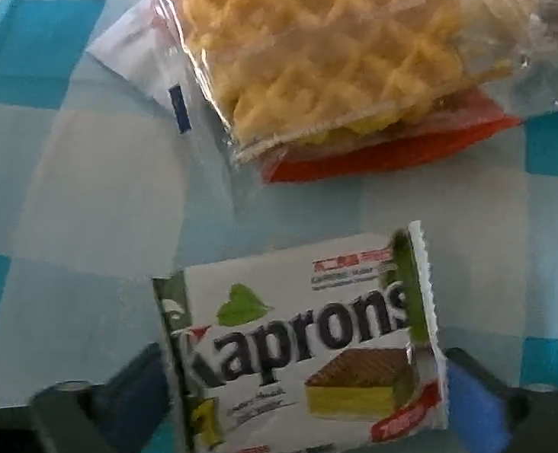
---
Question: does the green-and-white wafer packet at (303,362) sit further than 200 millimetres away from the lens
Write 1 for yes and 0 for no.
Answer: 0

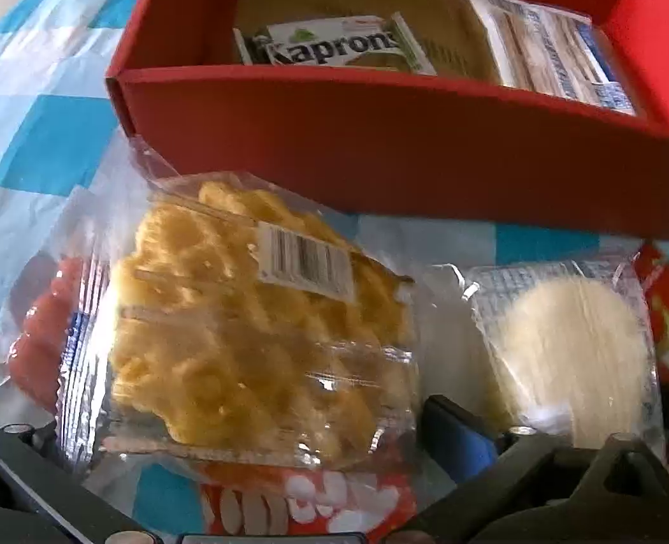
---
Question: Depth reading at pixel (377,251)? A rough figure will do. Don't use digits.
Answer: One hundred seventy-three millimetres

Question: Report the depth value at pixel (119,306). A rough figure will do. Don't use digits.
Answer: Ninety-six millimetres

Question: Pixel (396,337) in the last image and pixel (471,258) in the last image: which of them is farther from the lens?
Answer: Pixel (471,258) in the last image

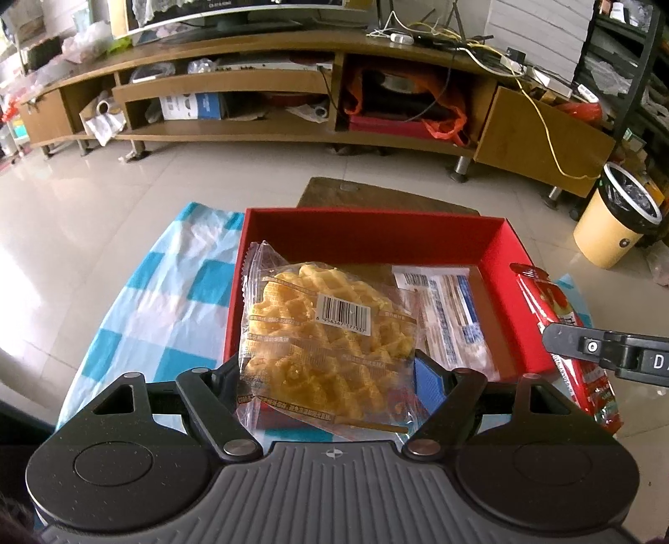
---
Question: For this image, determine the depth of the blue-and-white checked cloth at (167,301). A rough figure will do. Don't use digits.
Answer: Two hundred eighty-five millimetres

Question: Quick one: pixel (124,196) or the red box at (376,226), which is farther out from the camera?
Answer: Pixel (124,196)

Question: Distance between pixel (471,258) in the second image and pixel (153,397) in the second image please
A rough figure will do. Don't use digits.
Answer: One hundred twenty-seven millimetres

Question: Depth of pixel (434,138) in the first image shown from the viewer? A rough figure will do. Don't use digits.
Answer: One hundred fifty-five millimetres

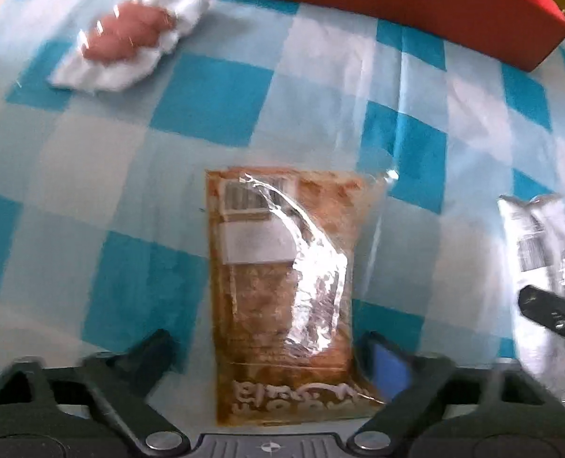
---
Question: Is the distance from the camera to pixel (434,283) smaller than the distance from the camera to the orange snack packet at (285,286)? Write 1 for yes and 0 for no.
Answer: 0

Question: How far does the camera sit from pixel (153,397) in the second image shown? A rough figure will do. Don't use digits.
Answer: Ninety millimetres

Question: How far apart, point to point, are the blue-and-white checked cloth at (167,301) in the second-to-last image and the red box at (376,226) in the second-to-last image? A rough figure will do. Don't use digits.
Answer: Two hundred twenty-three millimetres

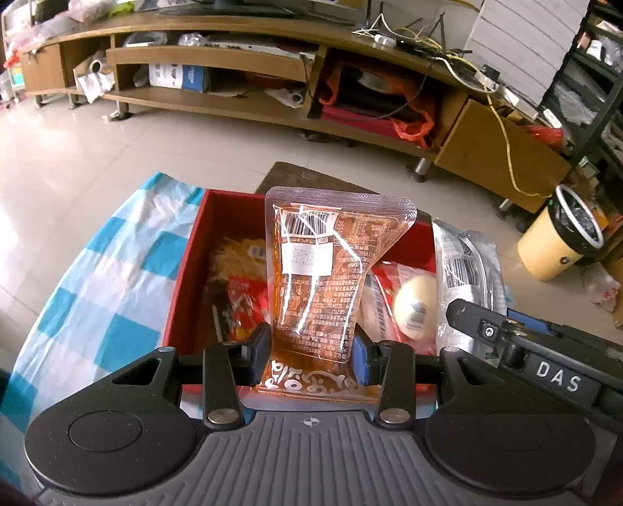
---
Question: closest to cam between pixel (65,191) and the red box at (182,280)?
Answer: The red box at (182,280)

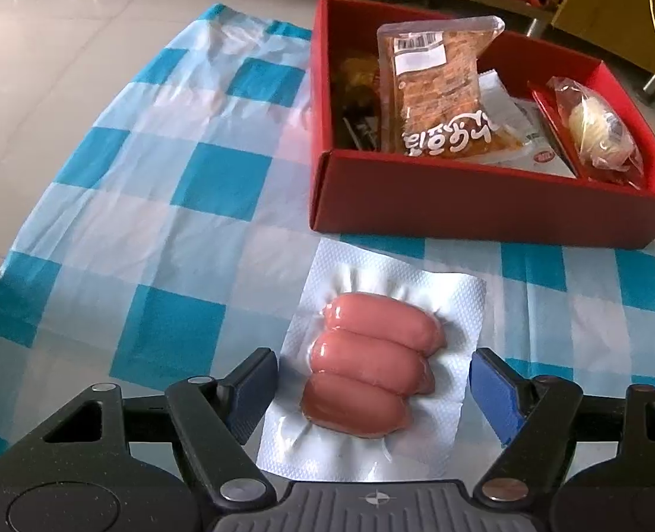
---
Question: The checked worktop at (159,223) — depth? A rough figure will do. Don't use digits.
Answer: Two hundred fifty-eight millimetres

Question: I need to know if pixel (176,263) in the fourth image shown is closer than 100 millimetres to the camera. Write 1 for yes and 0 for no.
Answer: 0

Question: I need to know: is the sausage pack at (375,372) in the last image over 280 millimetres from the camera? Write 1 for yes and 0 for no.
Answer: 0

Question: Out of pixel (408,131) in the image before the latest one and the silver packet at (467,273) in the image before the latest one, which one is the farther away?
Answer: Pixel (408,131) in the image before the latest one

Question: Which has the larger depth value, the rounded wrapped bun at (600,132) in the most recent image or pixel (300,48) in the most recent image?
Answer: Pixel (300,48) in the most recent image

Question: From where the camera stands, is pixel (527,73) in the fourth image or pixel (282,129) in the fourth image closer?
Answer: Pixel (282,129) in the fourth image

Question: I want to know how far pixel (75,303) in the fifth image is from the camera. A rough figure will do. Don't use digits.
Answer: Two hundred twenty-three millimetres

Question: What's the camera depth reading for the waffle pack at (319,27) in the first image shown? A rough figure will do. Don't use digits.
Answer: One hundred forty-four millimetres

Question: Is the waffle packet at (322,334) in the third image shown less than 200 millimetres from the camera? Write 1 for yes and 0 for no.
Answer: 1

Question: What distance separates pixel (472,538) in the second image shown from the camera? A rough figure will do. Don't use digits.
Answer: Sixty-two millimetres

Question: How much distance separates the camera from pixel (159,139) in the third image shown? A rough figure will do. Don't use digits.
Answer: Seven hundred eighty-two millimetres

